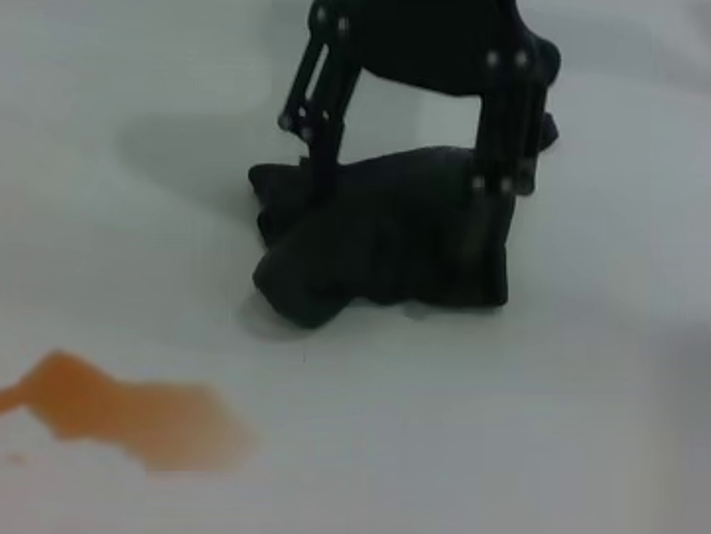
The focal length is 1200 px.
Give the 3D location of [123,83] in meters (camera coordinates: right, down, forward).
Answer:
(-0.109, -0.086, 0.552)

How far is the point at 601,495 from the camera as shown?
38.6 cm

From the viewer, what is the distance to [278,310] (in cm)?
41.8

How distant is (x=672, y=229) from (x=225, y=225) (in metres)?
0.183

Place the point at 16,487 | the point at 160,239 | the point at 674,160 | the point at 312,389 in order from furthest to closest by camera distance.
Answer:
the point at 674,160, the point at 160,239, the point at 312,389, the point at 16,487

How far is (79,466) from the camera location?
14.52 inches

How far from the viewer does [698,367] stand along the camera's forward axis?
43.9cm

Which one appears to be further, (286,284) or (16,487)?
(286,284)

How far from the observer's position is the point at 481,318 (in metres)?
0.446

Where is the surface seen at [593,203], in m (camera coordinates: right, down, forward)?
(0.099, -0.027, 0.514)

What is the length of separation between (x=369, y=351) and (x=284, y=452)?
0.188 feet

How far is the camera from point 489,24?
38.8cm

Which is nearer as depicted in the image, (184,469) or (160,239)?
(184,469)

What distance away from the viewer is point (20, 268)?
439 mm

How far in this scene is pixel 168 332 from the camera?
0.421 m

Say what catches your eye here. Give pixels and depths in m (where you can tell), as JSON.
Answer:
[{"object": "brown water stains", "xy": [121, 410]}, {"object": "black rag", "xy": [379, 249], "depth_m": 0.436}]

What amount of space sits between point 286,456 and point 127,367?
0.213 feet

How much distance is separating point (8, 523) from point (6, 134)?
0.211 metres
